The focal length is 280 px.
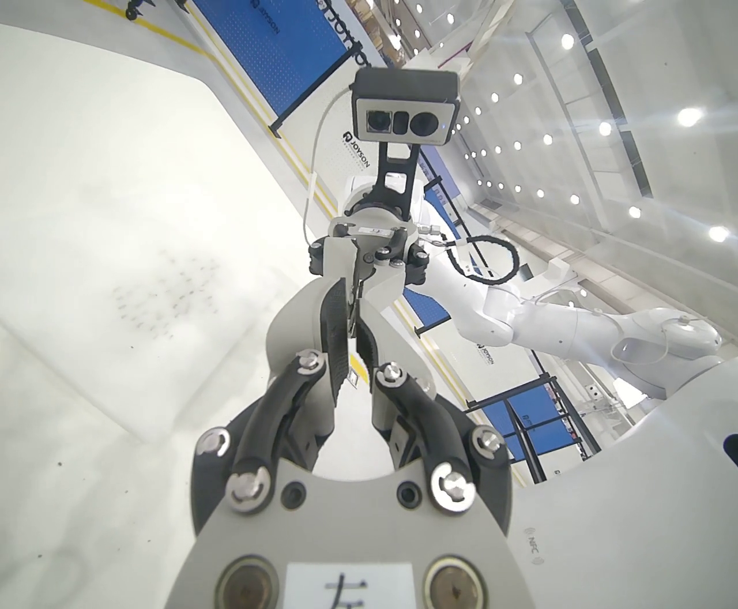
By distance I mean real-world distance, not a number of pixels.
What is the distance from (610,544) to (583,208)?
7359mm

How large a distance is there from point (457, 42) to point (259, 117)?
18.647 feet

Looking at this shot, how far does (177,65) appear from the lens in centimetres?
179.0

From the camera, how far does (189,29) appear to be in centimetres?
220.0

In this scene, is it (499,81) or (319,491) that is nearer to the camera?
(319,491)

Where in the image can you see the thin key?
[353, 323]

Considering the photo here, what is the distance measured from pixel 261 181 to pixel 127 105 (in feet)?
0.86

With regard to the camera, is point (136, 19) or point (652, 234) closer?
point (136, 19)

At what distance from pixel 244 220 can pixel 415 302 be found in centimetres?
332.7

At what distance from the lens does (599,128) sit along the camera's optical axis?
4513 mm

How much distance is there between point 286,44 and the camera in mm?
2411

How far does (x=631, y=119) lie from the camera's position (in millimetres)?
3914

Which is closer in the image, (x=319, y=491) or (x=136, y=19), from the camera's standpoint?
(x=319, y=491)

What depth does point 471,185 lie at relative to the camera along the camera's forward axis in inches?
306.77

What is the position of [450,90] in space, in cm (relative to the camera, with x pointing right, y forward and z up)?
(5.6, 16.1, 13.0)

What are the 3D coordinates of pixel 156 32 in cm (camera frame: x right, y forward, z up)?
(-142.8, 173.6, 192.8)

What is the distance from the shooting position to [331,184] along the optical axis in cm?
304.9

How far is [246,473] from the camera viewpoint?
0.06 meters
